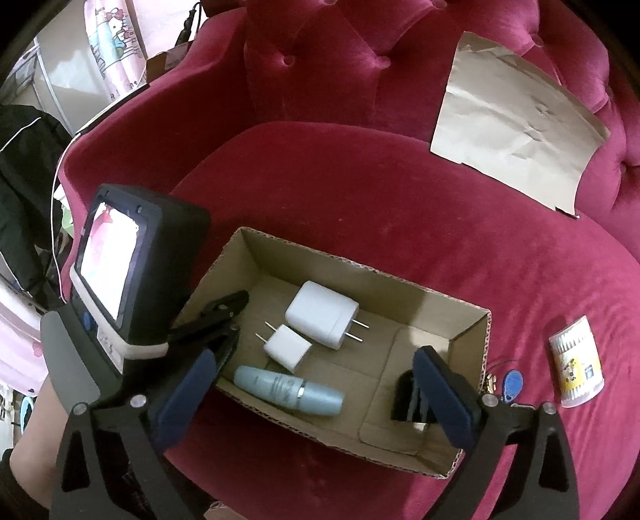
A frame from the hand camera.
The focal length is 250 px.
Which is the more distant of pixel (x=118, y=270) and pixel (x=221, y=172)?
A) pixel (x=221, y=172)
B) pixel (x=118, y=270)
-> A
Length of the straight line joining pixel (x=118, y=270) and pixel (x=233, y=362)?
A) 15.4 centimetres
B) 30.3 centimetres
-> A
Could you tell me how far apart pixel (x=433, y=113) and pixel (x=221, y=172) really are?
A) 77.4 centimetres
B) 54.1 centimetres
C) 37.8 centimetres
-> C
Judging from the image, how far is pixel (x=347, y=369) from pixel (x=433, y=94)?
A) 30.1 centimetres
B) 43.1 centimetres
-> B
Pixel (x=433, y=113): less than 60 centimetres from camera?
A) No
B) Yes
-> B
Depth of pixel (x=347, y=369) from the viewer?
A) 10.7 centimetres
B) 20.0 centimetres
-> B
